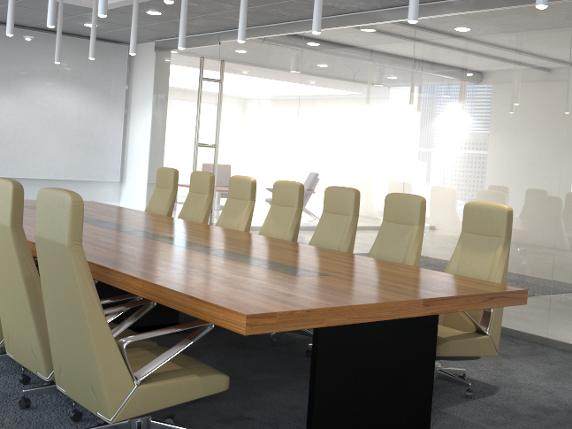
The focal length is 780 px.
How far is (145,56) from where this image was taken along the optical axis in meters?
13.9

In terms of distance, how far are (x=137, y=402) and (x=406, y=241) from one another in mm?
3282

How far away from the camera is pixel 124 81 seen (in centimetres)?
1413

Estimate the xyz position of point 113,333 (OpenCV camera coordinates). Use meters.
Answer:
(-0.99, 0.68, 4.56)

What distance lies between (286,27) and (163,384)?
753cm

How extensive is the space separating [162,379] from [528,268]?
15.8ft

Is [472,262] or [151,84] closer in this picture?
[472,262]

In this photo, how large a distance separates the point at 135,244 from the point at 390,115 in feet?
14.0

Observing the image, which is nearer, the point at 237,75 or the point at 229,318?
the point at 229,318

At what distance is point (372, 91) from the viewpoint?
31.2 feet

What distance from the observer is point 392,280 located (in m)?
5.12

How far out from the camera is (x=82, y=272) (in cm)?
383

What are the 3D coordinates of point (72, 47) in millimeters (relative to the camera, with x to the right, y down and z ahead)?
(-3687, -2892, 13449)

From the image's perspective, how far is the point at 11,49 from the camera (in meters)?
12.8

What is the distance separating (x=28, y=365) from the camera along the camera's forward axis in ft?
15.4

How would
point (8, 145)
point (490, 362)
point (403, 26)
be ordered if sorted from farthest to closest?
1. point (8, 145)
2. point (403, 26)
3. point (490, 362)

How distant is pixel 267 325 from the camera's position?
3.80 meters

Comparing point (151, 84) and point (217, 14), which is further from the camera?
point (151, 84)

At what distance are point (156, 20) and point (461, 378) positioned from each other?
744cm

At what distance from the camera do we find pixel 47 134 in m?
13.3

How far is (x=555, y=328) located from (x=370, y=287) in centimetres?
357

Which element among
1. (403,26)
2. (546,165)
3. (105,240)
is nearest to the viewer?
(105,240)

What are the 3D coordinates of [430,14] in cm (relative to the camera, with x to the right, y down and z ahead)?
(163, -226, 877)
